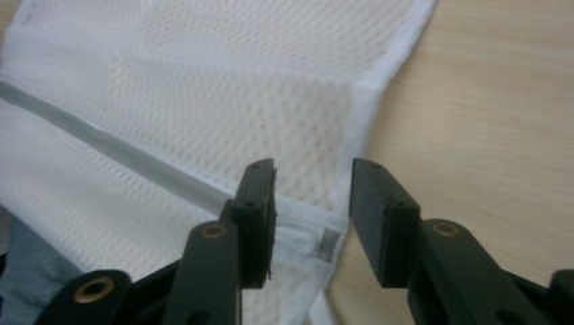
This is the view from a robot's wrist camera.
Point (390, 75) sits 15.1 cm from the camera.
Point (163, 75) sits 21.4 cm from the camera.
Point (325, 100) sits 16.0 cm from the camera.
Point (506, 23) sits 13.7 cm from the camera.
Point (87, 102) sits 24.7 cm from the camera.
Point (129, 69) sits 23.0 cm from the camera.
